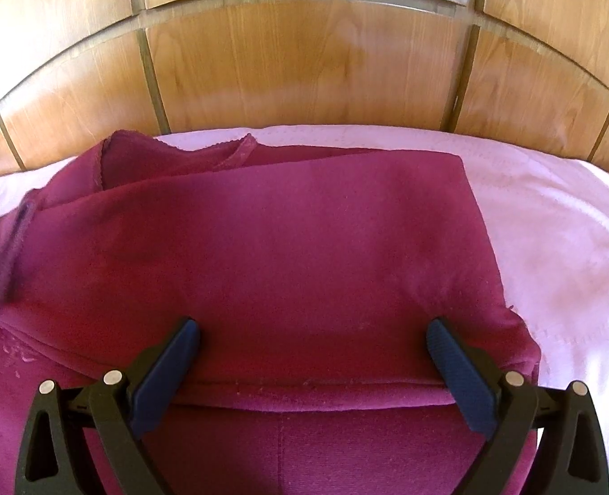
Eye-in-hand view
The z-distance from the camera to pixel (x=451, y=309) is 0.112 m.
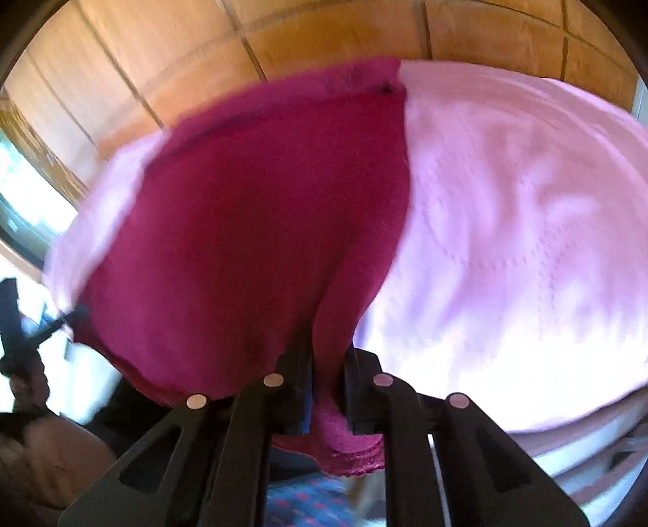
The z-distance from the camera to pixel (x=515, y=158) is 0.164 m.
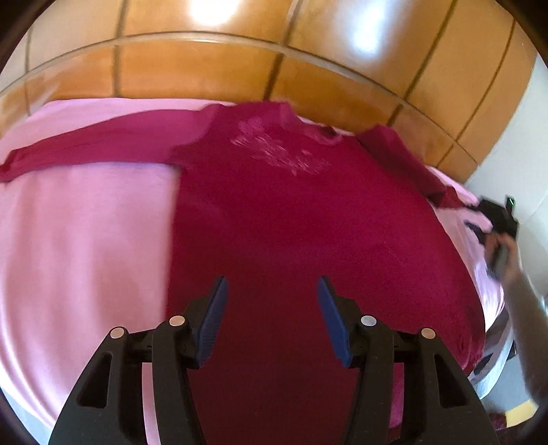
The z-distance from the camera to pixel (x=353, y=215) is 0.232 m.
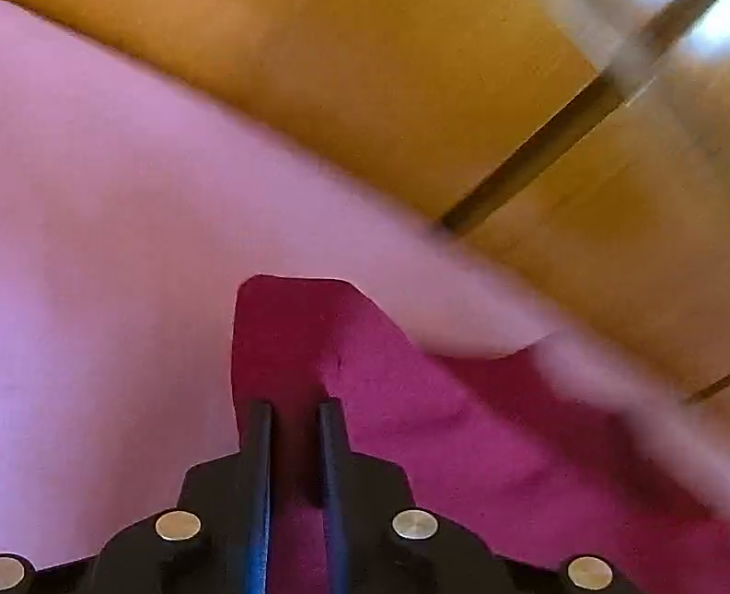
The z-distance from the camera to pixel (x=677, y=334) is 0.474 m.
